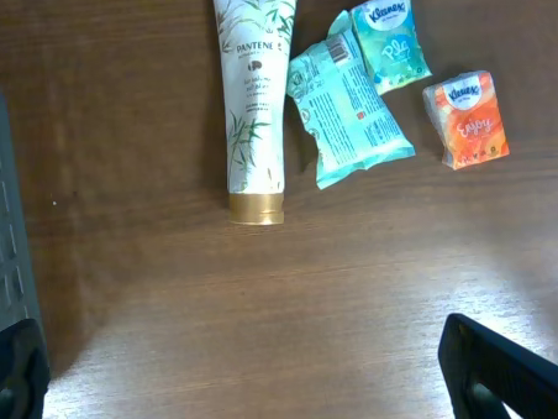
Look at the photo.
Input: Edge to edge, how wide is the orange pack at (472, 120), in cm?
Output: 5.4
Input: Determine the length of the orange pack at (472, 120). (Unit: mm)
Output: 76
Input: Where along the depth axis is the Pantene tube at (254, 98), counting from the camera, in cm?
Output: 32.1
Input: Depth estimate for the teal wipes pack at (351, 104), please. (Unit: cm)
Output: 32.5
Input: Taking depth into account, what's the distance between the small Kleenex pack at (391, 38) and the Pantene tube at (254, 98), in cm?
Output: 12.1
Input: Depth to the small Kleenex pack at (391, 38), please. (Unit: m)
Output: 0.323
